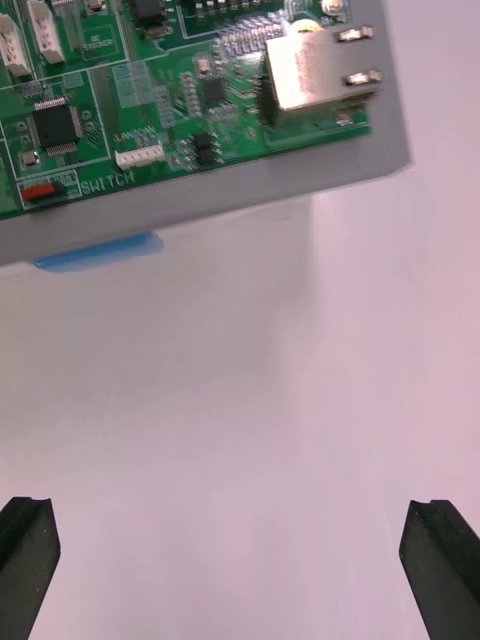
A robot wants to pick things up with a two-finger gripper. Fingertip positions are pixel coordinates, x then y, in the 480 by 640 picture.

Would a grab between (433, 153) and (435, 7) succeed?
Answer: No

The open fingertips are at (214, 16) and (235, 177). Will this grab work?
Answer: No

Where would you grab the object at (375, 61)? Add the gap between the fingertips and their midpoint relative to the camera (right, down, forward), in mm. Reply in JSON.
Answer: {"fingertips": [[305, 3], [324, 164]], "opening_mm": 40, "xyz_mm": [21, -61, 101]}

